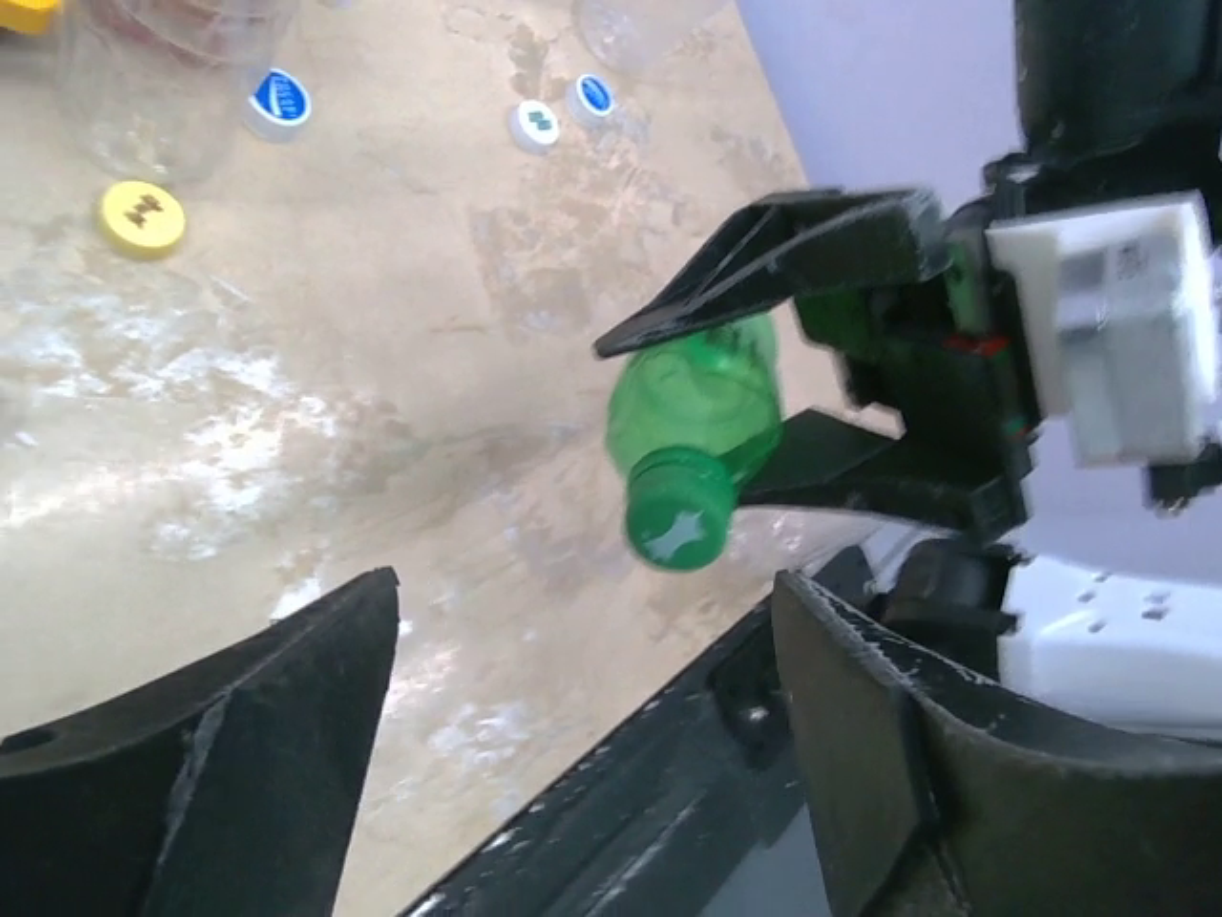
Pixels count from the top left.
Q: What's the actual width across the green cap near (680, 491)? Tell me briefly.
A: roughly 29 mm
Q: Jaw opening for the green bottle near (694, 411)? Tell me briefly.
A: About 59 mm.
Q: How far is the yellow cap near (142, 218) to the green bottle near (694, 411)? Tell me briefly.
A: The distance is about 244 mm.
